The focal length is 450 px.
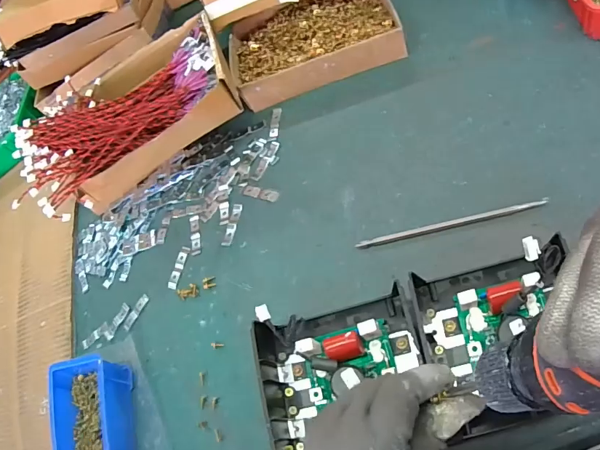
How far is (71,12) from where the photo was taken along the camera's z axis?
556mm

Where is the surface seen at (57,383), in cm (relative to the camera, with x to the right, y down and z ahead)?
(-28.8, 17.4, 44.0)

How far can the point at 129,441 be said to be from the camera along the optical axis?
419 millimetres

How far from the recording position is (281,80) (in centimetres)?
51.6

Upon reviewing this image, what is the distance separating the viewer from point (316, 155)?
1.614ft

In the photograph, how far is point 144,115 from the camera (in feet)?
1.64

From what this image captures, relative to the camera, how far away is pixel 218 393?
41.8 cm

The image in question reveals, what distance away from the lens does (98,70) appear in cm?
66.9

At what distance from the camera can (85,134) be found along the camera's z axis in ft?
1.61

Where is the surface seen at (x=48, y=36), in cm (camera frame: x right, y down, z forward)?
(-41.4, -30.0, 59.1)

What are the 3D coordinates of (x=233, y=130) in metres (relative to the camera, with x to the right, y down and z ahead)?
(-0.085, -0.118, 0.551)

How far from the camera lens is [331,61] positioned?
502mm
